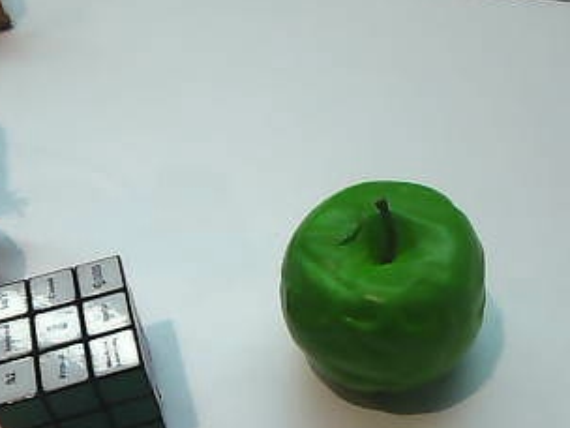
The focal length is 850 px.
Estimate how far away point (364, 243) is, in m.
0.315
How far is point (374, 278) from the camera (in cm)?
30.4
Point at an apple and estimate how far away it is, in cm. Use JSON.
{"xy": [385, 297], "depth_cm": 29.9}
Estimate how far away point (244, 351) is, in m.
0.373
